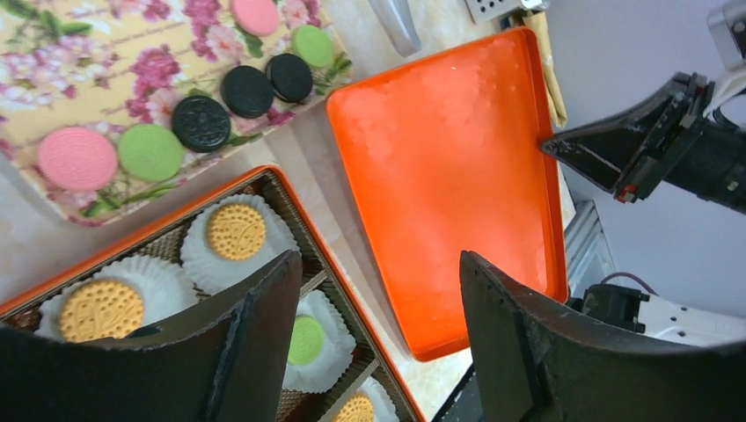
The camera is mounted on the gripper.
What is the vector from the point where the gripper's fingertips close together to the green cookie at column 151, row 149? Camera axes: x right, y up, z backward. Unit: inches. -6.9, 2.6, -5.5
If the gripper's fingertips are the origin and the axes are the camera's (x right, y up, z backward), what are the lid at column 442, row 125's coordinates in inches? 2.3, 3.9, -8.3
